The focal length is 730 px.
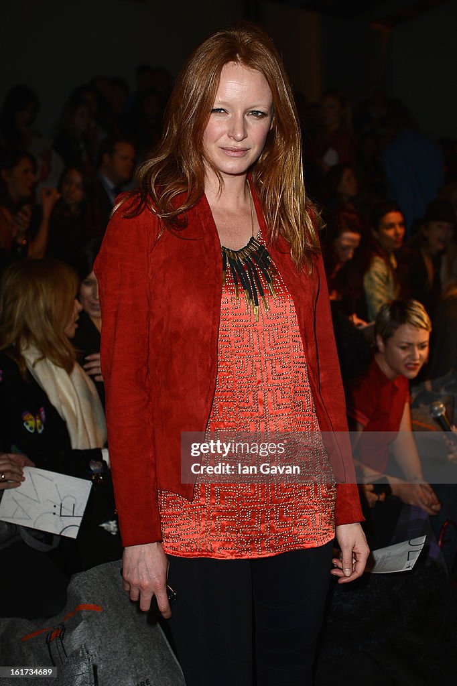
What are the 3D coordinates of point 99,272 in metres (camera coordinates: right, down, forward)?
(-0.21, -0.12, 1.21)

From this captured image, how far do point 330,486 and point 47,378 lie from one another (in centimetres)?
157

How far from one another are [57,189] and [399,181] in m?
2.86

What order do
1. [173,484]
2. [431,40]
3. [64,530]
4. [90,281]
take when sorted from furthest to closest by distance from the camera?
1. [431,40]
2. [90,281]
3. [64,530]
4. [173,484]

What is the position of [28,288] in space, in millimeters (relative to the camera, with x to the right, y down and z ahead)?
(-735, -201, 2699)

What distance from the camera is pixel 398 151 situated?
6.22 meters

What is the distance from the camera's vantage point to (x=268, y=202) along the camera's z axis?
1.37m

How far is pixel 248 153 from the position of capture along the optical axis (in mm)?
1256

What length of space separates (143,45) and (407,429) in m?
5.41

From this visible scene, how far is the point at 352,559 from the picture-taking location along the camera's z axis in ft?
4.38

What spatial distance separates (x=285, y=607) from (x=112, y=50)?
21.4 ft

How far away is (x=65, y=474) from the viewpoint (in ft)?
6.87

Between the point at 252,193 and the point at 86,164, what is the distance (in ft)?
11.9

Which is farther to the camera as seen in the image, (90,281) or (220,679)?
(90,281)

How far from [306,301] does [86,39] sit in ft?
20.6

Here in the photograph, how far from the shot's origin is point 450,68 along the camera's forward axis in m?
8.69

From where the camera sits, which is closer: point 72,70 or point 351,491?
point 351,491

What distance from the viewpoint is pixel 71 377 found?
8.96 ft

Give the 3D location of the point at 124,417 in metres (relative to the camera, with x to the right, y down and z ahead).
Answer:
(-0.16, 0.12, 1.16)

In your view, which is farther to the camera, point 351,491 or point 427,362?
point 427,362

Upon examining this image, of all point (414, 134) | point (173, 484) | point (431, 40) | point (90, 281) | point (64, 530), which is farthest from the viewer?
point (431, 40)

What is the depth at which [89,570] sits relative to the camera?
171 centimetres

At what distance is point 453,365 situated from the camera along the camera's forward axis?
3498 mm
